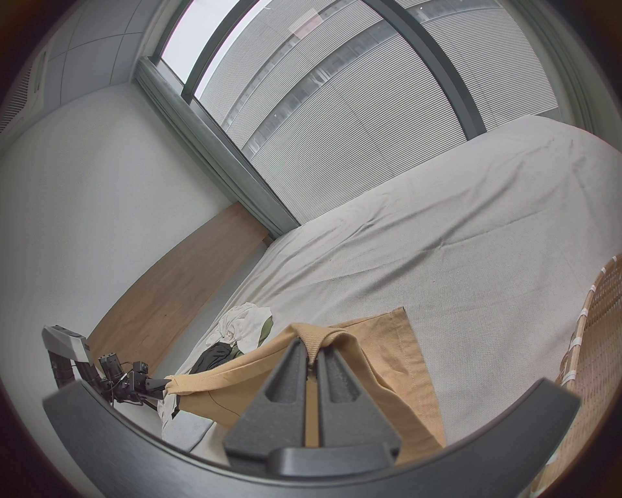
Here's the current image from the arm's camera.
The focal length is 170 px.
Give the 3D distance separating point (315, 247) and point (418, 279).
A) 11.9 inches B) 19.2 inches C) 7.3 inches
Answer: B
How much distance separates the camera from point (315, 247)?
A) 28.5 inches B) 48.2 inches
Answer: A
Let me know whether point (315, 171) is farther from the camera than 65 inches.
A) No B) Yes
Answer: A
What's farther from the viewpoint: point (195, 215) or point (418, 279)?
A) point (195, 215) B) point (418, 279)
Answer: A
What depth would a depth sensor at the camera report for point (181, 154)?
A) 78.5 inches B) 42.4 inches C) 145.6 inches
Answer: B
